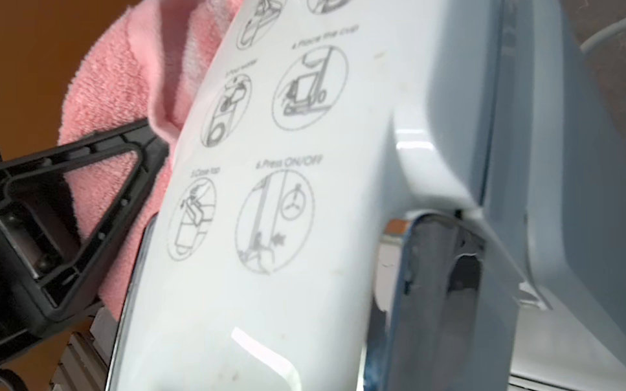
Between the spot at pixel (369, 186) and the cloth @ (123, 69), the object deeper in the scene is the cloth @ (123, 69).
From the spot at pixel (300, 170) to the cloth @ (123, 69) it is 4.4 inches.
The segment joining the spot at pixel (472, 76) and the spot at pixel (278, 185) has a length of 1.8 inches.
